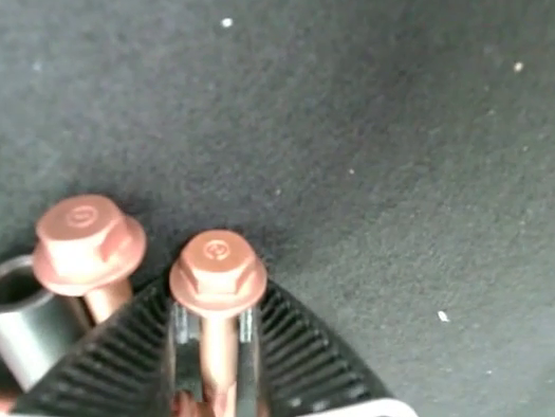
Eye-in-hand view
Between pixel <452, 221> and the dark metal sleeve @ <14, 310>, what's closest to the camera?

The dark metal sleeve @ <14, 310> is closer to the camera.

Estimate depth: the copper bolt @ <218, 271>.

Its depth is about 10.5 centimeters.

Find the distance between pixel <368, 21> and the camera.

Maybe 11.5 centimeters.

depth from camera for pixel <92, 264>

Roughly 9.7 centimeters from the viewpoint.

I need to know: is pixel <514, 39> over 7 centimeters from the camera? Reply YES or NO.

YES

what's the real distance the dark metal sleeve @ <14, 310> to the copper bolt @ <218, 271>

It's about 4.7 centimeters.

